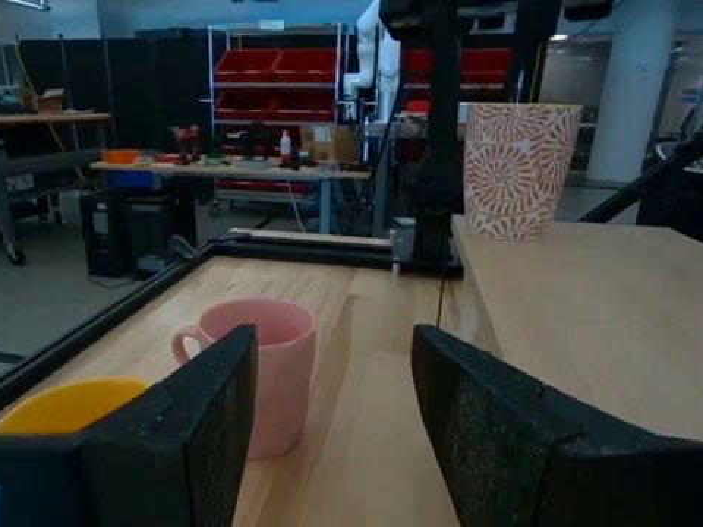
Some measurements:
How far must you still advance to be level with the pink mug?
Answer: 25.4 centimetres
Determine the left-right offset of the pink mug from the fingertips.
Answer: 2.3 centimetres to the left
